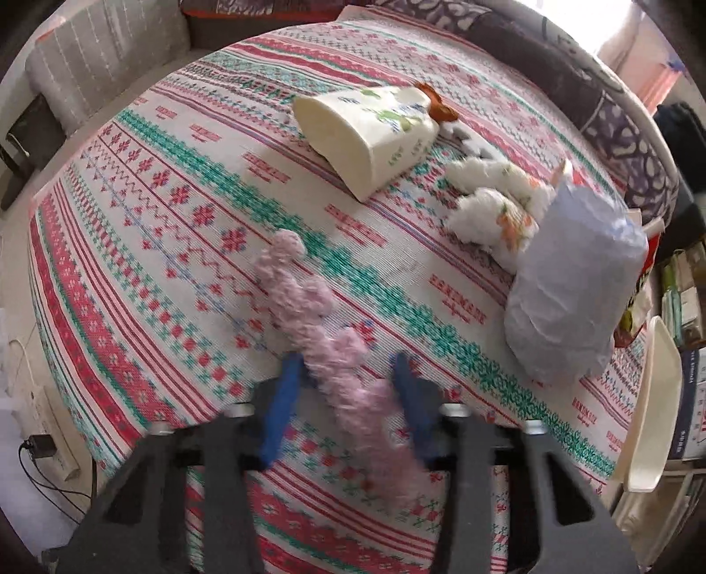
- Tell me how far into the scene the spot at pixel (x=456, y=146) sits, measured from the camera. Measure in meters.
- Roughly 0.181 m from the viewpoint.
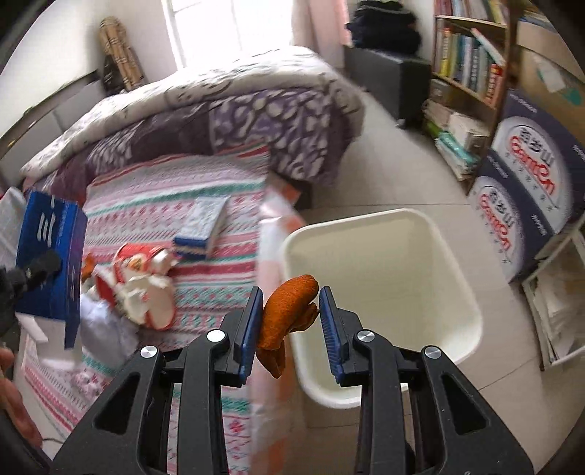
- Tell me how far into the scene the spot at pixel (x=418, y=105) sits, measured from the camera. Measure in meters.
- Roughly 0.847 m from the viewpoint.
